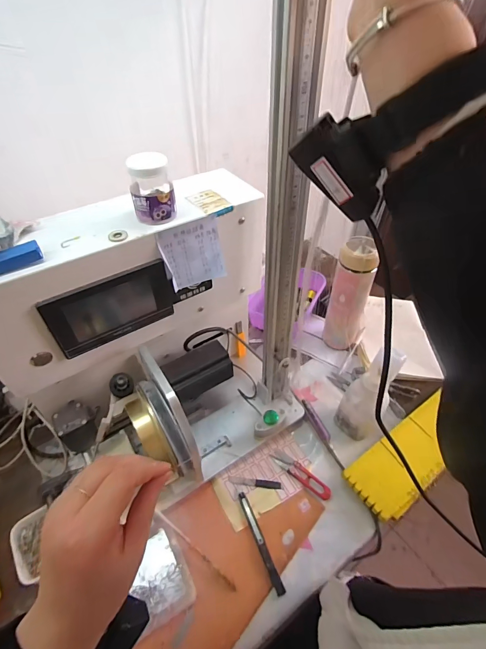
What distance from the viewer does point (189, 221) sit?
1.284 ft

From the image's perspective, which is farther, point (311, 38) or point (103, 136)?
point (103, 136)

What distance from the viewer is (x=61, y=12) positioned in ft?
1.542

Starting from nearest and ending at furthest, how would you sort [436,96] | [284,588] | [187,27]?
[436,96]
[284,588]
[187,27]

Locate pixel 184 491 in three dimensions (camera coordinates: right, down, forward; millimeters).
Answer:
(-80, 230, 478)

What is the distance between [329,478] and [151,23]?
722 millimetres

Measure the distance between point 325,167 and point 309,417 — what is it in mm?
444

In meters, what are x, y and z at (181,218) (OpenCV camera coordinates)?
(-0.069, -0.120, 0.392)

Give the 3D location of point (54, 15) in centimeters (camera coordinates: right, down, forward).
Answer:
(-25.4, -41.6, 46.9)

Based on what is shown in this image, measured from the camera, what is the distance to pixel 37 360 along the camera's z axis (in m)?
0.389

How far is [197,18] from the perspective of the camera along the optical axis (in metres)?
0.534

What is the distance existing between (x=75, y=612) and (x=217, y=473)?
307 mm

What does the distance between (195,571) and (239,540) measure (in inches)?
2.59

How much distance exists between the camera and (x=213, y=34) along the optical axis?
0.556 meters

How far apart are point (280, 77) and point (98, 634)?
431mm

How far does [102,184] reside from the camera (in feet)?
1.947

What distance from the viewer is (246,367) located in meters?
0.664

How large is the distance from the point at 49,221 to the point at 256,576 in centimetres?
49.1

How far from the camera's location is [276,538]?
0.468m

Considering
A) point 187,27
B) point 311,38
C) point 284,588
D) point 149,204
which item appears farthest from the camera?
point 187,27

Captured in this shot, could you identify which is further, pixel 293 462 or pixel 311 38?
pixel 293 462

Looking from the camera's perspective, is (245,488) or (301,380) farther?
(301,380)

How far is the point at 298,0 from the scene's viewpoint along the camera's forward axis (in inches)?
9.45
